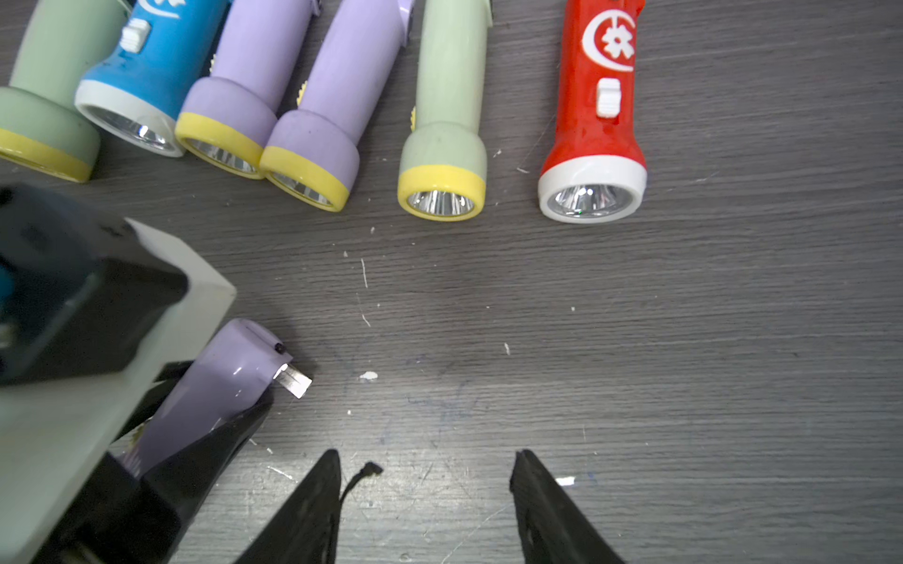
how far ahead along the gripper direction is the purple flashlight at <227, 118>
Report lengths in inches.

4.4 inches.

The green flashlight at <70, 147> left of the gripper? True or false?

True.

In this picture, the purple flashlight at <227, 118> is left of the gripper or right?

Left.

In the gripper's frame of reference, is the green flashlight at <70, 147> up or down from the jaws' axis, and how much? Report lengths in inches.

Up 2.9 inches.

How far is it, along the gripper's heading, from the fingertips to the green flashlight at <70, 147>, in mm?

132 millimetres.

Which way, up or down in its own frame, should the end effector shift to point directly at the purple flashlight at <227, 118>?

Up.

